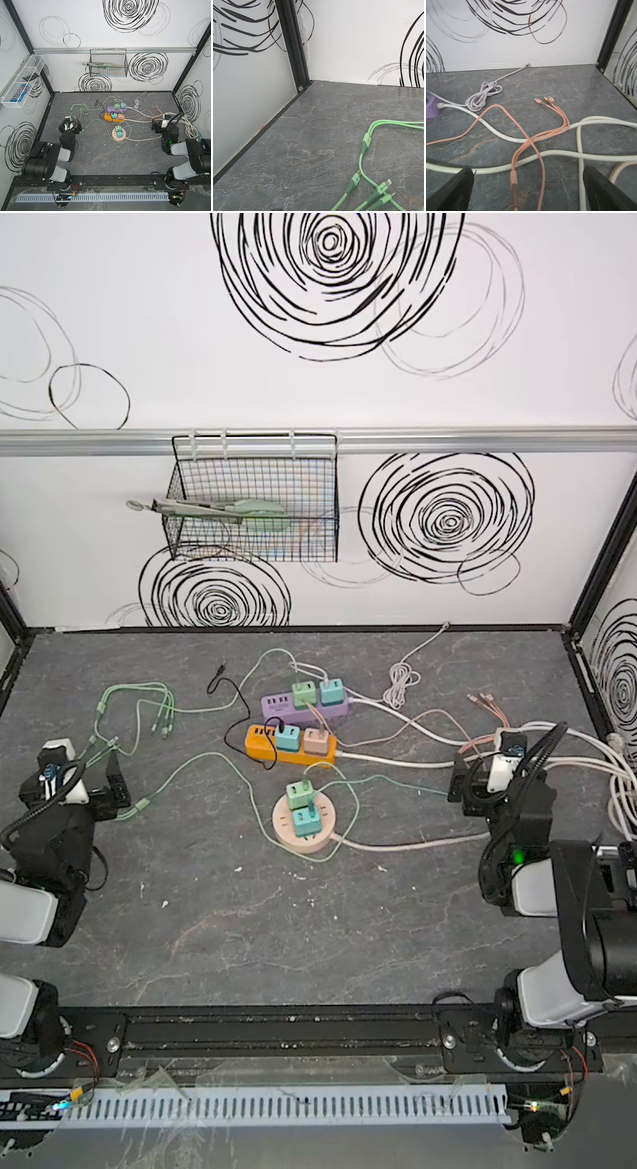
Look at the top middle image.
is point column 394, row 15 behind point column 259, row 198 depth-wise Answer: Yes.
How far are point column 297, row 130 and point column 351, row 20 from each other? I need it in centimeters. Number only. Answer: 28.8
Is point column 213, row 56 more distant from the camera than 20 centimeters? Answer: Yes.
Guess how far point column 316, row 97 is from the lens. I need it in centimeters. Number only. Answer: 47.0
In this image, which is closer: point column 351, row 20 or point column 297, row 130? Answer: point column 297, row 130
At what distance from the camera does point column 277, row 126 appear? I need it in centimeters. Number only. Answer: 40.1
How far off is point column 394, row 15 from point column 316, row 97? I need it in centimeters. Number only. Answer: 25.7
